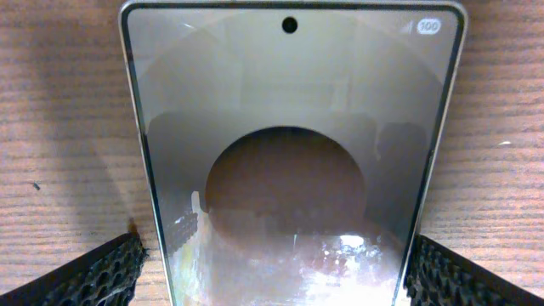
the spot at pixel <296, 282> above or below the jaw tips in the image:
Below.
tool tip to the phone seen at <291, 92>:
5.6 cm.
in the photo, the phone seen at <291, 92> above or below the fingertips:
Above.
